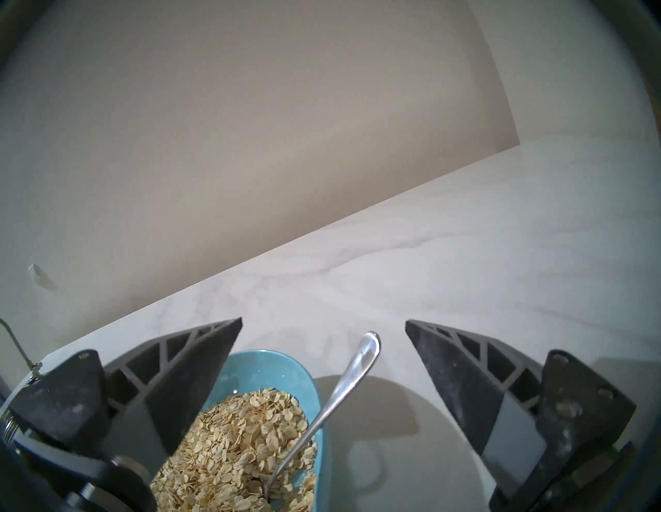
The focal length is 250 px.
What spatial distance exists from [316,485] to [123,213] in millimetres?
1109

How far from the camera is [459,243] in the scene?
33.4 centimetres

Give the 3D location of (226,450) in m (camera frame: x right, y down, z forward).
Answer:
(-0.072, 0.142, 0.159)

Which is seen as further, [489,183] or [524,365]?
[489,183]

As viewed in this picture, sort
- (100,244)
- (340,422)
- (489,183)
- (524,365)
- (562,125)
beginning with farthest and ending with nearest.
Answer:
1. (100,244)
2. (562,125)
3. (489,183)
4. (340,422)
5. (524,365)

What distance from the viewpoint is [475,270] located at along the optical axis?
265 mm

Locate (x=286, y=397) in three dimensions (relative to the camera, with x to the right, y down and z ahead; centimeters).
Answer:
(-3.2, 11.4, 19.0)

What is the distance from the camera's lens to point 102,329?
841 millimetres

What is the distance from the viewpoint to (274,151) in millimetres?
803

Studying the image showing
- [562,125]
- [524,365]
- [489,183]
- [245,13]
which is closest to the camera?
[524,365]

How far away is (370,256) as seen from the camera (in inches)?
16.64

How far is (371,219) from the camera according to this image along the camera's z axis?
608 mm

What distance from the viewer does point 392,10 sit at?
0.649m

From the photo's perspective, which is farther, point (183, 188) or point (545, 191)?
point (183, 188)

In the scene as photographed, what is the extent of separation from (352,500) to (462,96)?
3.278 ft

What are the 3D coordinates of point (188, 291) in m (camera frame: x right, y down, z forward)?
(-0.427, 0.119, 0.750)

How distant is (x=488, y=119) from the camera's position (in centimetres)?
76.5

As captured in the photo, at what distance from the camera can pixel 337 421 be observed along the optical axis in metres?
0.175

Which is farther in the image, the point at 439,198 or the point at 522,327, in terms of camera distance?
the point at 439,198

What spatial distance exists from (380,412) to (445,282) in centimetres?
16.1

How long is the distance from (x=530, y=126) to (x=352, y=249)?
0.763m

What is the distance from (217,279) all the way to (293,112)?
56.7cm

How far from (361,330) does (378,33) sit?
0.874 metres
